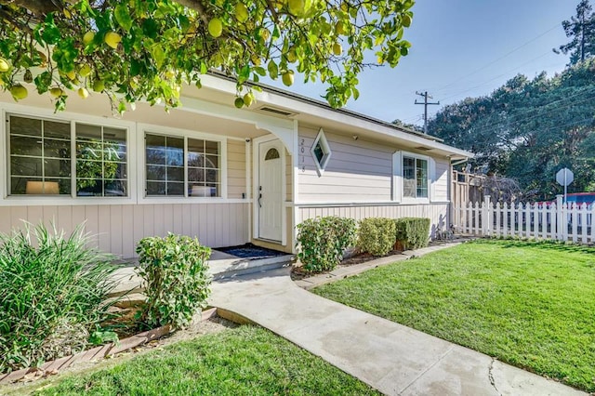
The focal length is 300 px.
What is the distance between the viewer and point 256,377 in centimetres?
214

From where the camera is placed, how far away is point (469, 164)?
2295 centimetres

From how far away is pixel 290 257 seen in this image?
552 cm

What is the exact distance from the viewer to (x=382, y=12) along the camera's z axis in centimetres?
179

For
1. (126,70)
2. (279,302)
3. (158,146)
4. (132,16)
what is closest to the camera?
(132,16)

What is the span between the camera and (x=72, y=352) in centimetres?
244

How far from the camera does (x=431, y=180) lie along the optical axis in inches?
372

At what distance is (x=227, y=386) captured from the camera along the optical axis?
2051mm

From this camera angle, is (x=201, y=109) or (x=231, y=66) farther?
(x=201, y=109)

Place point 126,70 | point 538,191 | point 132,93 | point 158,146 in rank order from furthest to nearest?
point 538,191 > point 158,146 > point 132,93 > point 126,70

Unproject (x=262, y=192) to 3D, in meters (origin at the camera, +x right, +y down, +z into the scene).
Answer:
(-0.78, -0.11, 6.64)

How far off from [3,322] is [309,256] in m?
3.60

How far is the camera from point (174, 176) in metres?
5.86

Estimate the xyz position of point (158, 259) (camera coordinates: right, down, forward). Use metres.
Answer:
(-1.33, 0.59, 2.86)

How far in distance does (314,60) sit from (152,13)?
106 cm

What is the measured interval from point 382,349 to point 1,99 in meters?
5.68

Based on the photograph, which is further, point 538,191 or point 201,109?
point 538,191

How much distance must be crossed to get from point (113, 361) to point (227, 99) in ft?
11.7

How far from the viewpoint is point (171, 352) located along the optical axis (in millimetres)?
2516

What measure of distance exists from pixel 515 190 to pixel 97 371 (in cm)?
1806

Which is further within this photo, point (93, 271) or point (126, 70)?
point (93, 271)

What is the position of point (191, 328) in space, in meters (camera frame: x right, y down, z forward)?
(-1.09, 1.34, 3.05)

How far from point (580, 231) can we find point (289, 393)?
11.1 metres
